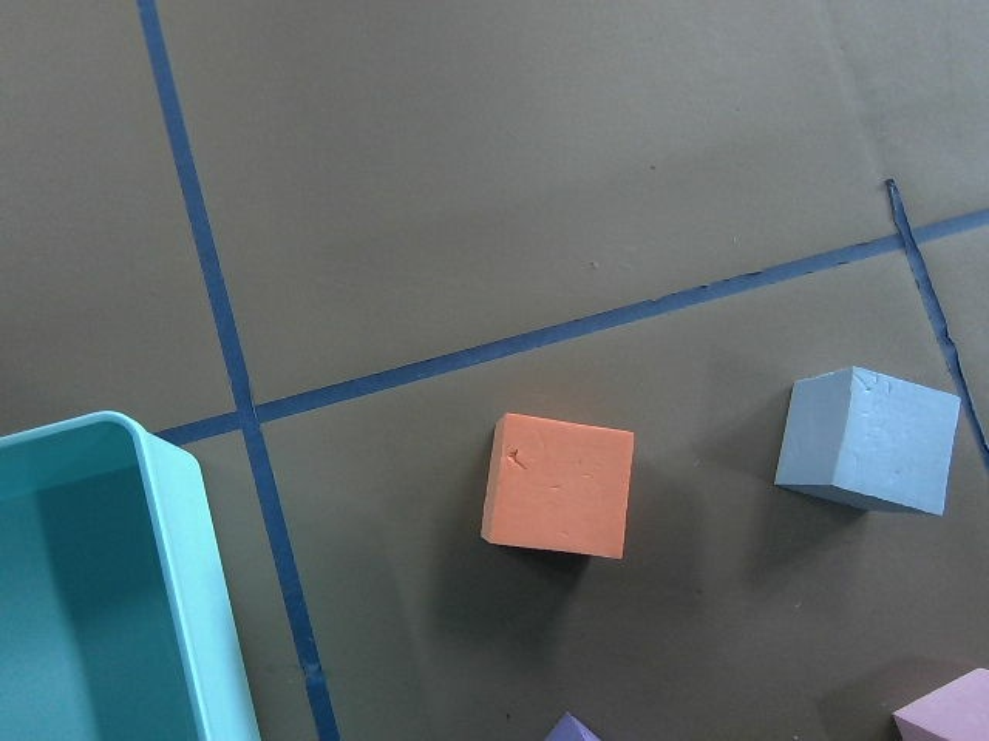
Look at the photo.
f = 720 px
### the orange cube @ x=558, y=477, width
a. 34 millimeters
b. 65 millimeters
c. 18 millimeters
b

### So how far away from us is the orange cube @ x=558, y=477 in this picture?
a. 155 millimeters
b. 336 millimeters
b

